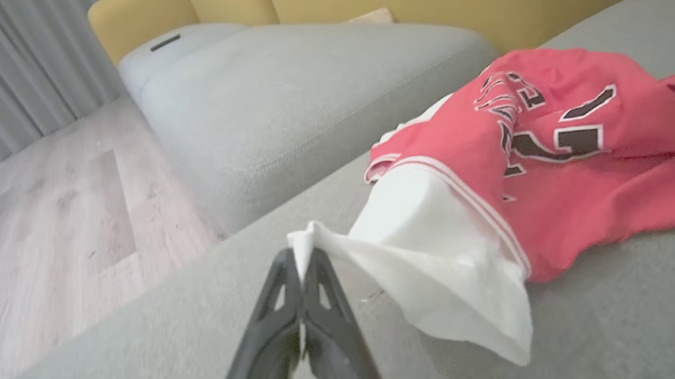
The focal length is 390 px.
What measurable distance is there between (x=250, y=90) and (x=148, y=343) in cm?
58.3

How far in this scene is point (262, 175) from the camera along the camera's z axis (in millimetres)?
575

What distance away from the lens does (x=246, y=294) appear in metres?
0.291

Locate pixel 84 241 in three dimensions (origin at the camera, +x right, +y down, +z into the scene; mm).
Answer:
(-888, 180, 1261)

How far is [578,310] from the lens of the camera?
0.207 meters

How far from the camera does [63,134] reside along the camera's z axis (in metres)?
2.768

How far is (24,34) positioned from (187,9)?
138.8cm

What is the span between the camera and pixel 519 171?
291mm

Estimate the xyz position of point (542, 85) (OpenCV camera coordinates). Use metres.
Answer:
(0.169, -0.086, 0.343)

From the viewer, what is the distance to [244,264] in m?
0.331

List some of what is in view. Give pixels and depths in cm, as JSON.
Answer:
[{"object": "red jersey", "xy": [583, 155], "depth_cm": 27.9}]

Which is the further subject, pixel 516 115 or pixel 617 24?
pixel 617 24

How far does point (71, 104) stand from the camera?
299.9 centimetres

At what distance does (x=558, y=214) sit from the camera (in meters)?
0.246

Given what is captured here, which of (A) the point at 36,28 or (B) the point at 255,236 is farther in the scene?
(A) the point at 36,28

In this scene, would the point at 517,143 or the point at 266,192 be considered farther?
the point at 266,192

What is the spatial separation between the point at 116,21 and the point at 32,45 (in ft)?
3.292

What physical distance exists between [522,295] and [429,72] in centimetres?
58.0
